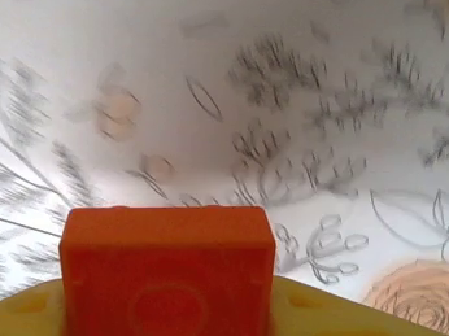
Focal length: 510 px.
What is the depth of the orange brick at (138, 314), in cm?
7.7
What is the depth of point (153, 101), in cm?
13.1
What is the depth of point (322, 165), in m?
0.133
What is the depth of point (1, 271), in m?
0.148
